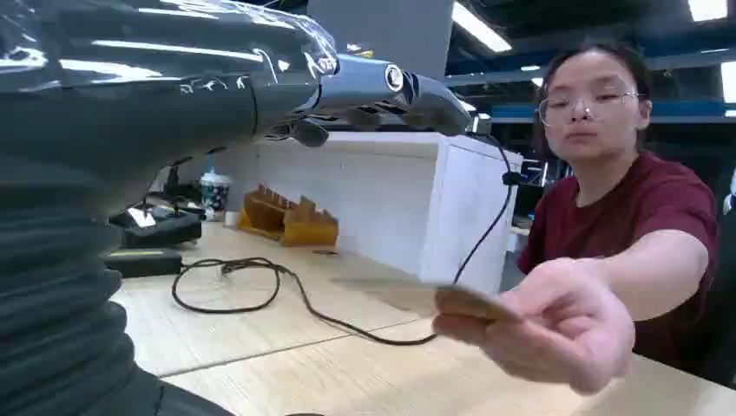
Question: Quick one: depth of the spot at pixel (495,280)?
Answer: ~62.8 cm

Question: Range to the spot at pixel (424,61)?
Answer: ~51.1 cm

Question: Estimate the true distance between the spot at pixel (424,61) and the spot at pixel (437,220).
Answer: ~21.9 cm

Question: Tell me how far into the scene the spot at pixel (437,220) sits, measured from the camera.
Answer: ~50.3 cm

